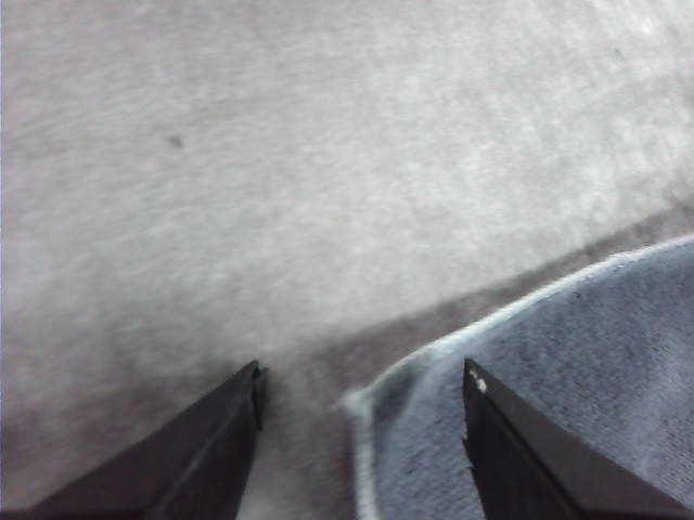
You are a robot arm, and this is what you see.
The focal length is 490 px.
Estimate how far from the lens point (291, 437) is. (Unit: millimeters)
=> approx. 129 mm
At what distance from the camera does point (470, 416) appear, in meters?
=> approx. 0.114 m
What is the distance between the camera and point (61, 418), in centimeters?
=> approx. 10.8 cm
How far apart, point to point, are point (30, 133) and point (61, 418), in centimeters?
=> approx. 6.8 cm
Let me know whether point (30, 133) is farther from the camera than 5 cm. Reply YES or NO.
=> YES
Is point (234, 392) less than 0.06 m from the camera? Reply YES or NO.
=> NO
